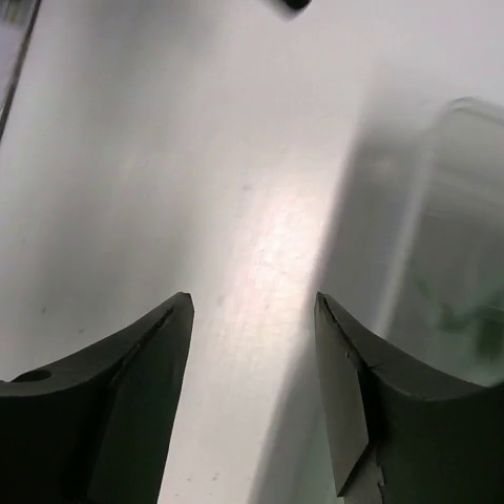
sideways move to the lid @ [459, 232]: 7.5 inches to the right.
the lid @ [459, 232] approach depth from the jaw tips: 7.6 inches.
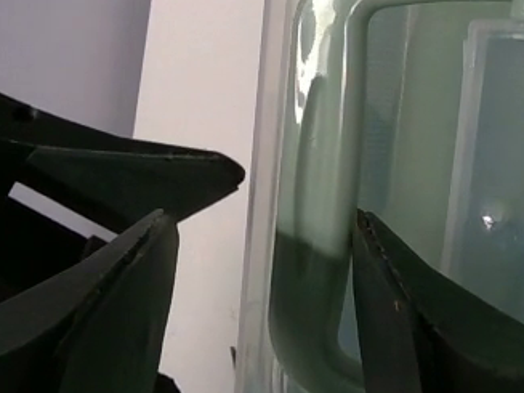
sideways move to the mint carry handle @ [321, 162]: 0.5 inches to the right.
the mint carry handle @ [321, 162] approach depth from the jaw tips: 0.5 inches.
